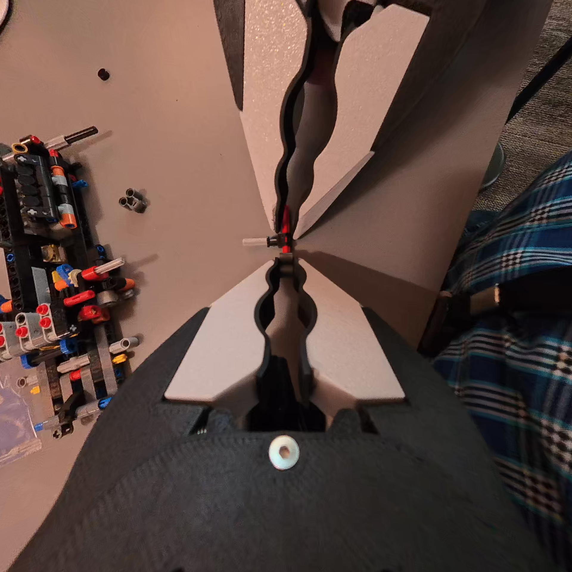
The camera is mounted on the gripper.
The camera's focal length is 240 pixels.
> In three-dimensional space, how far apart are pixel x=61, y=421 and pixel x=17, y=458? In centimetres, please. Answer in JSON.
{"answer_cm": 7.9}
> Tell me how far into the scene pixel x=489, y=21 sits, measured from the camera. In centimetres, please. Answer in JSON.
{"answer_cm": 14.8}
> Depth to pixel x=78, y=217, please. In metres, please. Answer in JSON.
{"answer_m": 0.178}
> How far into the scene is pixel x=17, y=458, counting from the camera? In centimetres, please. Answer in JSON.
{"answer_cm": 17.5}
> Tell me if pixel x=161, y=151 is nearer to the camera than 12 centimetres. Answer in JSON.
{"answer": false}
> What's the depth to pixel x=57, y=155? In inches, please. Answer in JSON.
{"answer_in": 7.1}
